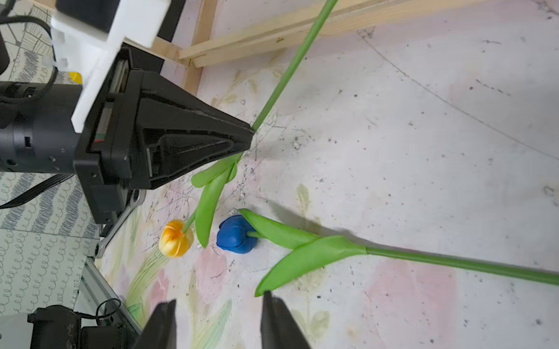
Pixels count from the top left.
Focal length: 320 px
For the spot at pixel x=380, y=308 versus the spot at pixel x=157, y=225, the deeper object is the spot at pixel x=157, y=225.
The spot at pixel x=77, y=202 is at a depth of 68.2 cm.
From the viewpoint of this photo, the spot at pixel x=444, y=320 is 22.7 cm away.
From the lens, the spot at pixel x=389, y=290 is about 25.0 cm away.
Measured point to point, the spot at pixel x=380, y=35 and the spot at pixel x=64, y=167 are 26.6 cm apart.
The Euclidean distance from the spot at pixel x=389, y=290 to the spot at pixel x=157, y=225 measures 36.8 cm.
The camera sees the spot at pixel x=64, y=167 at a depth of 18.1 cm.
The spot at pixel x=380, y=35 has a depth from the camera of 28.6 cm.
